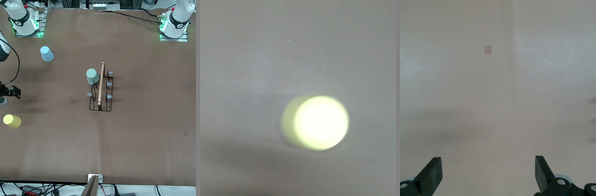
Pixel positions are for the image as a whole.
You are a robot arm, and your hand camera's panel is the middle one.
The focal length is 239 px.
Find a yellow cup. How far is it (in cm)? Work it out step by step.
Location: (315, 123)
Opposite edges: (314, 96), (314, 150)
Size in the image = 150 − 96 = 54 px
Physical size ≈ 5.6 cm
Distance = focal length × physical size ÷ size in the image = 239 × 5.6 ÷ 54 = 24.8 cm
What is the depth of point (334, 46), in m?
0.320
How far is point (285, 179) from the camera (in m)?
0.330
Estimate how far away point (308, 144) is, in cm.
24.7
